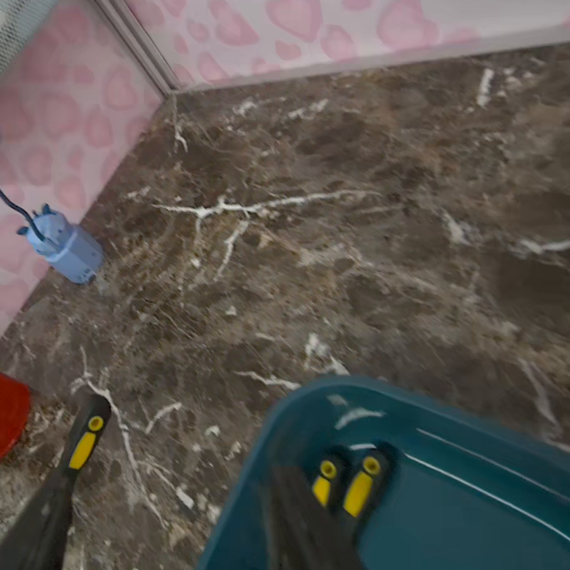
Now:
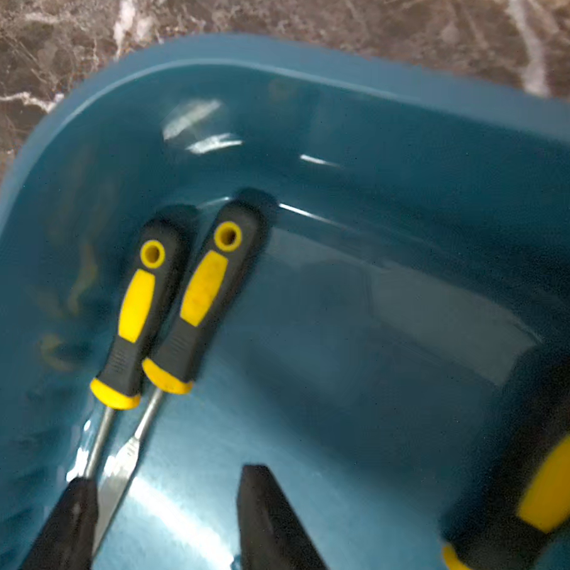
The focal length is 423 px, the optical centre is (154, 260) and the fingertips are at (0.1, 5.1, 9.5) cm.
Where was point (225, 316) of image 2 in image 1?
[373, 512]
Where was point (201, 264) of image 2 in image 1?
[356, 479]
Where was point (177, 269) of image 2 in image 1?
[342, 479]
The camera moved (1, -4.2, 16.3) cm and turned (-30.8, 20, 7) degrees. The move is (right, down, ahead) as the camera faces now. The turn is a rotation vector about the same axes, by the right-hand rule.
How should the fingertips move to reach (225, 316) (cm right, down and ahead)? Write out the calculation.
Same point in image 1: (373, 512)
Lens distortion: small, but non-square pixels can throw off triangulation
Estimated depth ≈ 13.9 cm
Right of the camera = (x − centre x) × depth ÷ focal length = (225 − 154) × 13.9 ÷ 423 = 2.3 cm
Down from the camera = (y − centre y) × depth ÷ focal length = (316 − 260) × 13.9 ÷ 423 = 1.8 cm
From the fingertips = (right, down, depth) − fingertips = (2.3, 1.8, 13.9) − (0.1, 5.1, 9.5) = (2.2, -3.3, 4.4) cm
Is that point where the fingertips would close? no
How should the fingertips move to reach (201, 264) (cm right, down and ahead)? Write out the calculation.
Same point in image 1: (356, 479)
Lens distortion: small, but non-square pixels can throw off triangulation
Estimated depth ≈ 13.1 cm
Right of the camera = (x − centre x) × depth ÷ focal length = (201 − 154) × 13.1 ÷ 423 = 1.5 cm
Down from the camera = (y − centre y) × depth ÷ focal length = (264 − 260) × 13.1 ÷ 423 = 0.1 cm
From the fingertips = (right, down, depth) − fingertips = (1.5, 0.1, 13.1) − (0.1, 5.1, 9.5) = (1.4, -5.0, 3.6) cm
Is that point where the fingertips would close? no
